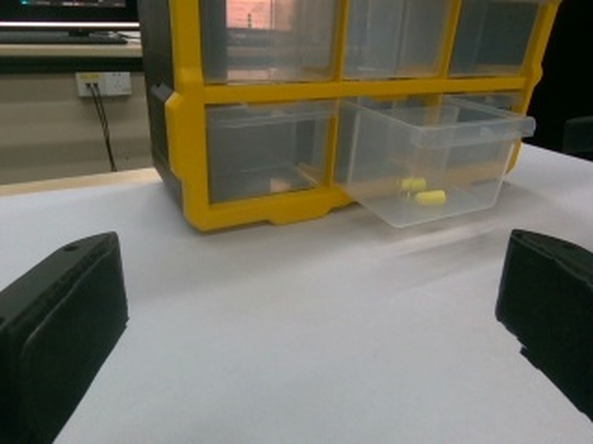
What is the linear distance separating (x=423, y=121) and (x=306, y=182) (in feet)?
0.449

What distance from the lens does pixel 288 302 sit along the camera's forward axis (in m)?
0.263

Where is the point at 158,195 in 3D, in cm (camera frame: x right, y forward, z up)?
(-13.8, 39.4, 2.7)

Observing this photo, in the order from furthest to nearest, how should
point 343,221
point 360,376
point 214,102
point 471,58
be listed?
point 471,58 > point 343,221 > point 214,102 > point 360,376

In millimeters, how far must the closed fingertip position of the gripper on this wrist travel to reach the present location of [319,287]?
171

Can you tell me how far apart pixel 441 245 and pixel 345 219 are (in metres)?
0.086

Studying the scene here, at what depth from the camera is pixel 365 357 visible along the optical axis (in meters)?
0.224

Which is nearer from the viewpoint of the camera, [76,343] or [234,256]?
[76,343]

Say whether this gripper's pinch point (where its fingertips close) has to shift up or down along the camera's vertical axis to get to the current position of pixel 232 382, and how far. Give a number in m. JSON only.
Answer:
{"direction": "down", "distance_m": 0.074}

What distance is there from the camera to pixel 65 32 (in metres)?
1.418

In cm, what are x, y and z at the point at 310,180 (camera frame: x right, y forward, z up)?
(1.2, 36.9, 3.8)

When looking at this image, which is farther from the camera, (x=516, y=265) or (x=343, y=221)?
(x=343, y=221)

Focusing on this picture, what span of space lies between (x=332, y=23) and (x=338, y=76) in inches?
1.62

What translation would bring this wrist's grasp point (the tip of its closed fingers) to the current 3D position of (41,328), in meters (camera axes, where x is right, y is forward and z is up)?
(-0.040, -0.057, -0.008)

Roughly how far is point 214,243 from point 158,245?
0.144 ft

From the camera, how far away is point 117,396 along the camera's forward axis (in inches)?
7.38

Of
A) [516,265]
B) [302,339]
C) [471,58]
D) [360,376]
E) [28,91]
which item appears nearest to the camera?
[516,265]

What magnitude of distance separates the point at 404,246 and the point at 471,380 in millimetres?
139

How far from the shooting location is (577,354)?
0.081 m

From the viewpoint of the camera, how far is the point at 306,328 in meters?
0.242

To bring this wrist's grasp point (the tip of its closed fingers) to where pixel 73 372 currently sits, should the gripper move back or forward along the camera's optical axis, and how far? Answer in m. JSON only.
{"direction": "back", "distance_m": 0.049}

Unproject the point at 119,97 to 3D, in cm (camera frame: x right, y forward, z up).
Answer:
(-69.0, 152.1, 48.7)

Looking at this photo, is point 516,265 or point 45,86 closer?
point 516,265

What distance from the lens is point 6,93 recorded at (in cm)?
134.1

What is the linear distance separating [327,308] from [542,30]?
385mm

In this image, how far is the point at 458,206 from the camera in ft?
1.105

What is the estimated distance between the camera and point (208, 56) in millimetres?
281
